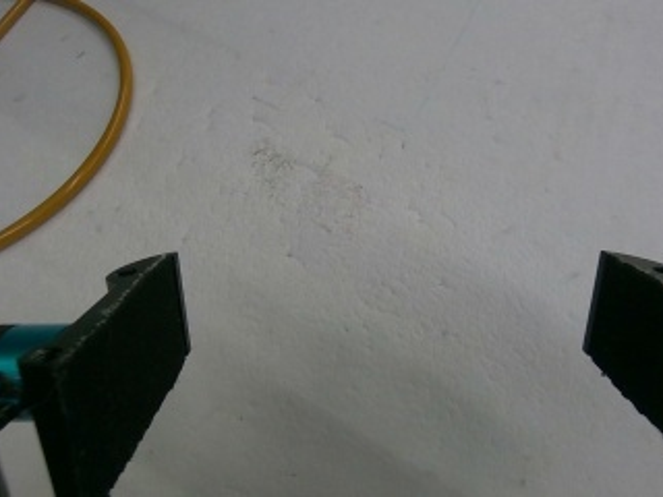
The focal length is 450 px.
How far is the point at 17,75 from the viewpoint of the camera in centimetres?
19.3

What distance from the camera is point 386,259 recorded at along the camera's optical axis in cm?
15.6

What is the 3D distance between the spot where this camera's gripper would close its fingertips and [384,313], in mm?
38

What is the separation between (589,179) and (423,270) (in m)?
0.078

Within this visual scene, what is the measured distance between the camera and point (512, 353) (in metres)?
0.142

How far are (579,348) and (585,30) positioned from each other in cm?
15.5

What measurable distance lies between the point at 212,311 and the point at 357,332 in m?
0.048

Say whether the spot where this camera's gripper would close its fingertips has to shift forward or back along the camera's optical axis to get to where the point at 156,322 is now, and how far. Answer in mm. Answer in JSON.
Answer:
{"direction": "back", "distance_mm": 25}

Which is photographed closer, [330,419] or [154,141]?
[330,419]

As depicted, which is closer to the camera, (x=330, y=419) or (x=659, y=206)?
(x=330, y=419)

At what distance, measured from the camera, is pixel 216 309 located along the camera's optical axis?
14.8 cm

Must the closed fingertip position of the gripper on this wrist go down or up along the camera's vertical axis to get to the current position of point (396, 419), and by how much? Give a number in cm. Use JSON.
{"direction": "down", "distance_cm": 4.2}

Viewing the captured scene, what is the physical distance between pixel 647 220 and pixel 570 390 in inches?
2.91

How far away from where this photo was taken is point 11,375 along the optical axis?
6.6cm

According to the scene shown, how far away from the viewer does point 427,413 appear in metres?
0.134

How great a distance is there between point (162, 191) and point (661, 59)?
22.4 cm

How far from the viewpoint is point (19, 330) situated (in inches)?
2.88

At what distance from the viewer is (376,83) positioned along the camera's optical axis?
0.192m

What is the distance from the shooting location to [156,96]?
0.617 feet

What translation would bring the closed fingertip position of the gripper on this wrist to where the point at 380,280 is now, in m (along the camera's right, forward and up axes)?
(0.006, 0.040, -0.002)

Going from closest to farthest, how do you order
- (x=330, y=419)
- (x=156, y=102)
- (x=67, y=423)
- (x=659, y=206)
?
(x=67, y=423) → (x=330, y=419) → (x=659, y=206) → (x=156, y=102)

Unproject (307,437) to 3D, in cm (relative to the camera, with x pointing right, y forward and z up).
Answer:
(-0.7, 13.1, -5.5)

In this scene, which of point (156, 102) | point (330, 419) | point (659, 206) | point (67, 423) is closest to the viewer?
point (67, 423)

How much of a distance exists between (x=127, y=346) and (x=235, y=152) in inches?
4.45

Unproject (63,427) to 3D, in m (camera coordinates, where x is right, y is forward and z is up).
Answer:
(-0.036, 0.061, -0.024)

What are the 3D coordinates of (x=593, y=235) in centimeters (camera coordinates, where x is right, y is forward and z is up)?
(9.5, 16.1, 0.5)

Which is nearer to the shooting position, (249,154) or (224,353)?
(224,353)
